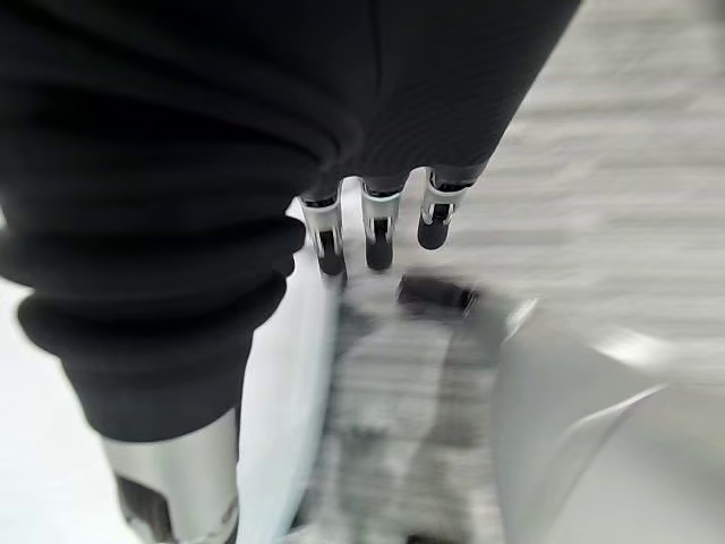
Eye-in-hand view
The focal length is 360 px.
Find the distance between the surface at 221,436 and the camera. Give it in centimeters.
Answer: 6.5
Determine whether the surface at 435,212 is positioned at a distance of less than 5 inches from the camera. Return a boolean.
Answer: false
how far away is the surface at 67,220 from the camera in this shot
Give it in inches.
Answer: 1.9
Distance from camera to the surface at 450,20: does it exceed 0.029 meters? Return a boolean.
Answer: true
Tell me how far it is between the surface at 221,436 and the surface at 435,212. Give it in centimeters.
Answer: 14.3
